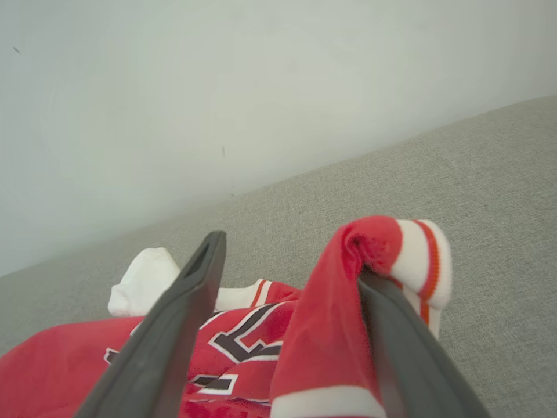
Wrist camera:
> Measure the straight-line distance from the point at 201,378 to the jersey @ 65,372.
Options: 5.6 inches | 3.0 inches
5.6 inches
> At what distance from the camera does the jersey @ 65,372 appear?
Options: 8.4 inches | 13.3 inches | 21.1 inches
8.4 inches
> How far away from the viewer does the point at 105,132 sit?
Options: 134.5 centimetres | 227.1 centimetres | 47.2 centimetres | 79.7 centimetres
47.2 centimetres
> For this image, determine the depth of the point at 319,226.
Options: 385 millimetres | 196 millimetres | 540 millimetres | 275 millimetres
275 millimetres
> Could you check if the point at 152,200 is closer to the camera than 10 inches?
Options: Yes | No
No
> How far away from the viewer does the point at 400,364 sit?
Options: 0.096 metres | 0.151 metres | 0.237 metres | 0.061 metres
0.061 metres
